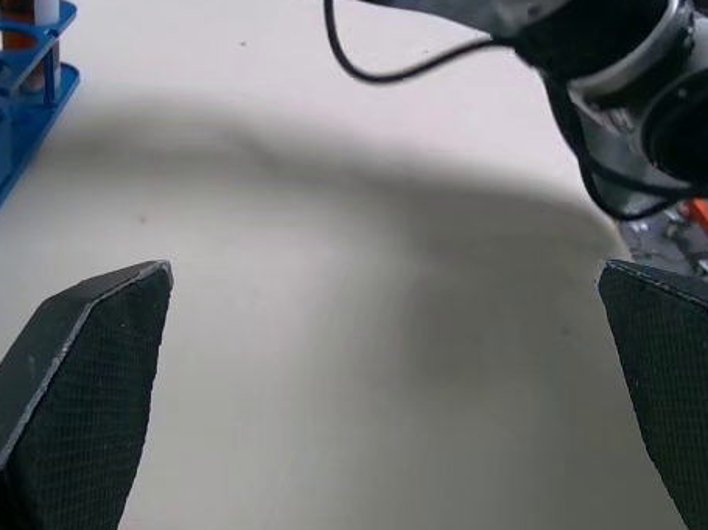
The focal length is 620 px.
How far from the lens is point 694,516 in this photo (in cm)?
7.9

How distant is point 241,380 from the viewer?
0.679ft

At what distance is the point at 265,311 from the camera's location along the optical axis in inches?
9.22

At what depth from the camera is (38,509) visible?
0.195 feet

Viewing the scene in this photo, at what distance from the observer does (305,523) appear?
17.5 cm

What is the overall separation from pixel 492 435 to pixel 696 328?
0.15 m

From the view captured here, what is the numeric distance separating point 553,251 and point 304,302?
0.15 m

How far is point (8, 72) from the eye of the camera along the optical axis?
250 mm

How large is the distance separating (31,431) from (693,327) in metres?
0.08

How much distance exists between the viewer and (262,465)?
18.5 centimetres

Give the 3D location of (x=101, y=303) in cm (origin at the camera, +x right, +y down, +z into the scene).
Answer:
(-3.2, 0.5, 7.6)

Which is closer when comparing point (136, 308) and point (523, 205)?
point (136, 308)

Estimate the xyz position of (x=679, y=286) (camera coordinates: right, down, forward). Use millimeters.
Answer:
(44, 3, 83)

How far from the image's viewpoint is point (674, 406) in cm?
8.2

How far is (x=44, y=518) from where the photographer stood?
0.06 meters

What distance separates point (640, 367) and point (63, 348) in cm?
7.9

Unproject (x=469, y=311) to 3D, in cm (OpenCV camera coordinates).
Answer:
(4.9, 2.0, 26.4)

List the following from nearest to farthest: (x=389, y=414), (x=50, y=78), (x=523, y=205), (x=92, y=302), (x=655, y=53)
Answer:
(x=92, y=302) < (x=389, y=414) < (x=655, y=53) < (x=50, y=78) < (x=523, y=205)

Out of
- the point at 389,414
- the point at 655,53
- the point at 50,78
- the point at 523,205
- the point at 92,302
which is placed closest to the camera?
the point at 92,302

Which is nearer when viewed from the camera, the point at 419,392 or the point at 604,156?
the point at 419,392

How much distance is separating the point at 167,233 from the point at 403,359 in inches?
4.43

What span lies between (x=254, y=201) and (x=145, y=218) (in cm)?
5.2

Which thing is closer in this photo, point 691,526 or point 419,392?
point 691,526
